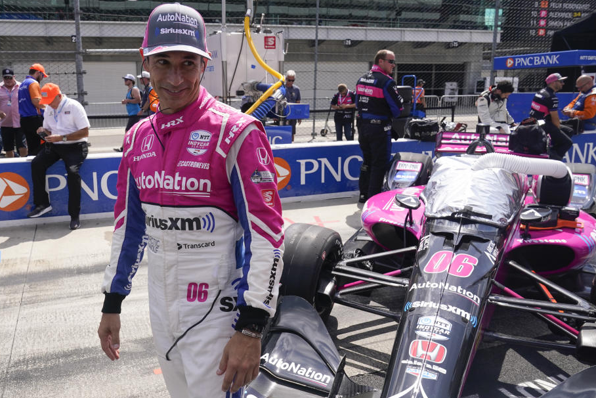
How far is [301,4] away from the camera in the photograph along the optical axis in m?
20.8

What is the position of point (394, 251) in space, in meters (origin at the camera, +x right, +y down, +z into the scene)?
(0.67, 0.36, 3.72)

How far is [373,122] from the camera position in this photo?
6.96 metres

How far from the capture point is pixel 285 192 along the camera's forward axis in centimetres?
756

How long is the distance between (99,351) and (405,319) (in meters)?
2.08

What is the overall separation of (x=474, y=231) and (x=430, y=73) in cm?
2509

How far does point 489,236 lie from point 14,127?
9.03 meters

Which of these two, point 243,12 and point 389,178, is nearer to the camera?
point 389,178

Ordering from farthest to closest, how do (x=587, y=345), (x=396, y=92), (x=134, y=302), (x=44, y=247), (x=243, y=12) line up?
(x=243, y=12) > (x=396, y=92) > (x=44, y=247) > (x=134, y=302) > (x=587, y=345)

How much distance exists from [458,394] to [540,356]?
1.44 meters

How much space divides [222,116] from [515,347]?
2826mm

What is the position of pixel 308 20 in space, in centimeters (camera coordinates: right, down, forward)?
(40, -706, 2104)

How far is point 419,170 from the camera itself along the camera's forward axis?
5.81 m

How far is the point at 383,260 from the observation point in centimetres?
424

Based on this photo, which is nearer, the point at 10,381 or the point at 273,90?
the point at 10,381

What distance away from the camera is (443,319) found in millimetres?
2571

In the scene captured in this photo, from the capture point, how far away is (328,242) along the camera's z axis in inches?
142

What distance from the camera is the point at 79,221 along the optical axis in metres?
6.36

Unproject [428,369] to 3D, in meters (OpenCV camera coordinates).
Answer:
(0.58, 0.76, 2.37)

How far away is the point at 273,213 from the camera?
1.73 m

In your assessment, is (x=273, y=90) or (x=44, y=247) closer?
(x=44, y=247)

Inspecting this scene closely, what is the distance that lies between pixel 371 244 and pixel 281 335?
1727 mm

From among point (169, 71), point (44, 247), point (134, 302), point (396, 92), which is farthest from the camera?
point (396, 92)
